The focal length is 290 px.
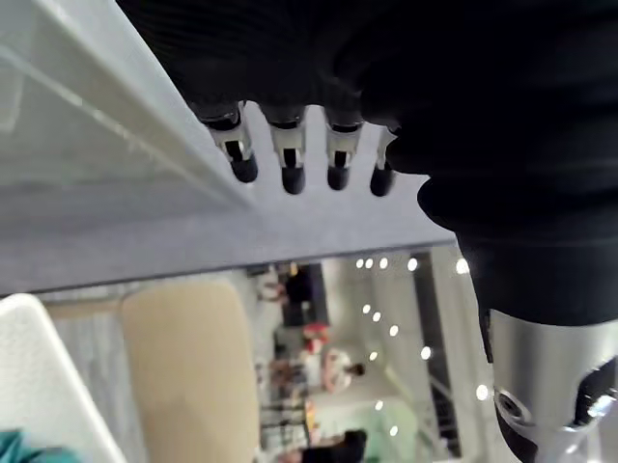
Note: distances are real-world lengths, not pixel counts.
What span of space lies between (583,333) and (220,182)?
1.098 feet

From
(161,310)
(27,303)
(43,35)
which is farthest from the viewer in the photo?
(161,310)

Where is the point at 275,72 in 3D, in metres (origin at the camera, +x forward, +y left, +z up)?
(0.074, 0.011, 0.043)

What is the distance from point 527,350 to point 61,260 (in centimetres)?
69.5

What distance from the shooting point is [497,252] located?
0.191 feet

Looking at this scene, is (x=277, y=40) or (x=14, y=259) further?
(x=14, y=259)

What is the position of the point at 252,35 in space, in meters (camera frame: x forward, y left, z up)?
(0.062, 0.014, 0.044)

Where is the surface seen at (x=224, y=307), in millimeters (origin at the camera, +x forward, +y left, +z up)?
(523, 166, -117)

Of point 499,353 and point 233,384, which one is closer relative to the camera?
point 499,353

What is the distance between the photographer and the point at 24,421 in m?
0.35

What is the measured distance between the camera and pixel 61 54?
0.11 metres

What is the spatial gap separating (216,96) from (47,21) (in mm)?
71

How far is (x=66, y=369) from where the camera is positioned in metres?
0.35

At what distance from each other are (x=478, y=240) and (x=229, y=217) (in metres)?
0.55

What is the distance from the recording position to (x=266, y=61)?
70 millimetres

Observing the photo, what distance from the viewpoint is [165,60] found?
74 mm

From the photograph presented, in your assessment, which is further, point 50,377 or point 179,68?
point 50,377

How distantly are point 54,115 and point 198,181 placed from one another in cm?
16.2

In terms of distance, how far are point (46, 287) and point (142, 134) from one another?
0.53 m

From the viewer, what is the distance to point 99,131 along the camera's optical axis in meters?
0.17

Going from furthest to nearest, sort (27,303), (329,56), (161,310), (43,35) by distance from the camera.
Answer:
(161,310), (27,303), (43,35), (329,56)

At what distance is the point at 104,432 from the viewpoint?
1.321 ft

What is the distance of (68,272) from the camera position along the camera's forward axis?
1.750 ft
